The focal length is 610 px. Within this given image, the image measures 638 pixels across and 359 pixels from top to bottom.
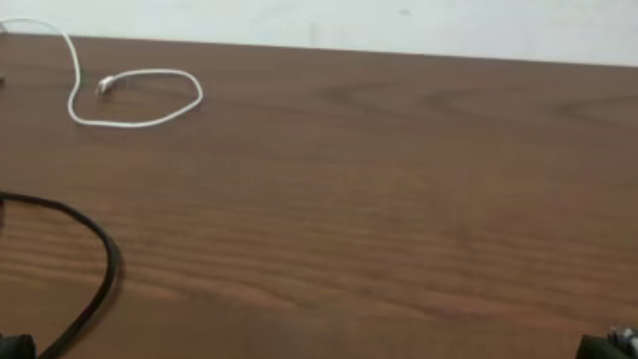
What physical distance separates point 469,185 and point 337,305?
149 millimetres

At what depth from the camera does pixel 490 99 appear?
1.748 feet

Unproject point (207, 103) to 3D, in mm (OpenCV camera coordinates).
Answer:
(-95, -65, 512)

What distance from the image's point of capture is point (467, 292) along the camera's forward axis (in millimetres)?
340

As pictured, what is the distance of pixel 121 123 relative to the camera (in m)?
0.474

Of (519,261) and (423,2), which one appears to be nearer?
(519,261)

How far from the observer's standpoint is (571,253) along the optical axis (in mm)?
369

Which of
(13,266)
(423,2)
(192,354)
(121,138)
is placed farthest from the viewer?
(423,2)

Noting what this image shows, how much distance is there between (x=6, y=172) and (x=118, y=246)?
0.124m

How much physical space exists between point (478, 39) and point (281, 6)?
0.650 ft

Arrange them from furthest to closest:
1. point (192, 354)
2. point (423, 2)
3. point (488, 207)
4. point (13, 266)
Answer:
point (423, 2) → point (488, 207) → point (13, 266) → point (192, 354)

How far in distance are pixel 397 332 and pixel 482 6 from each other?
0.376 meters

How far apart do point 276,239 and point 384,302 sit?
0.079 meters

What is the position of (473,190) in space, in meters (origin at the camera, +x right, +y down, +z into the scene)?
(0.106, 0.007, 0.418)

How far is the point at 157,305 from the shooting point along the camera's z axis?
1.064 ft

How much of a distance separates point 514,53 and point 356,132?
0.224 m

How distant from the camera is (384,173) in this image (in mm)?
432

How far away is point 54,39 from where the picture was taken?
0.612 meters

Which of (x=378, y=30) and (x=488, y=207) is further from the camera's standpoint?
(x=378, y=30)

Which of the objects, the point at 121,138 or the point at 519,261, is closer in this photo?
the point at 519,261

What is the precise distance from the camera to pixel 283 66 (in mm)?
576

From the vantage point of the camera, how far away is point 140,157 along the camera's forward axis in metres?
0.441

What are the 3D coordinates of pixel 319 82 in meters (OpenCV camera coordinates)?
(0.000, -0.088, 0.548)
